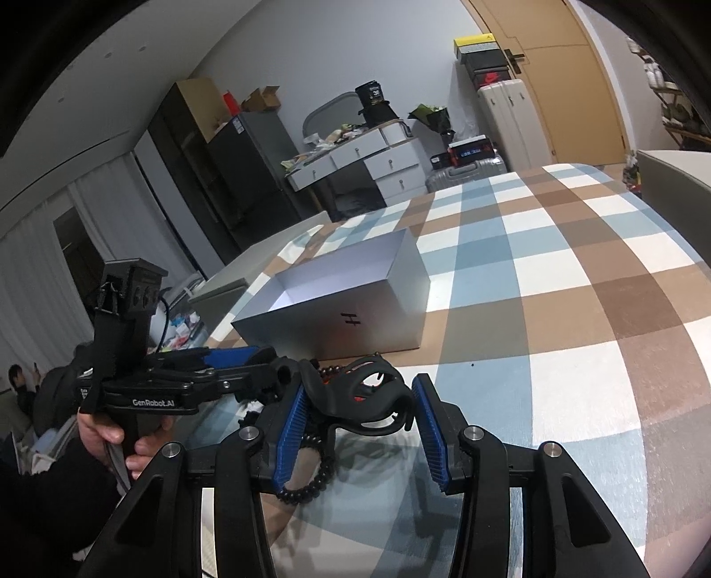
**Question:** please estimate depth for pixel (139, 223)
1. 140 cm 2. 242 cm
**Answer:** 2

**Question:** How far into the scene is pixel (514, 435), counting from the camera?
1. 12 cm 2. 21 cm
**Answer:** 1

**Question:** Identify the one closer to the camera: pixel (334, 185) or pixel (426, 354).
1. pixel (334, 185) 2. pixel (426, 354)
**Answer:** 2

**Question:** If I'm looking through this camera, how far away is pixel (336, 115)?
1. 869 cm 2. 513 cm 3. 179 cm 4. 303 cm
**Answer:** 3

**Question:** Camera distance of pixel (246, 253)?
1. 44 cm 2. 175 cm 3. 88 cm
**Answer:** 3

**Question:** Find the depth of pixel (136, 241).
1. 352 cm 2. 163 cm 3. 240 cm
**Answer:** 3

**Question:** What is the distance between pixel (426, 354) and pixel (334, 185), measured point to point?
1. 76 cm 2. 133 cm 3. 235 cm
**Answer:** 3

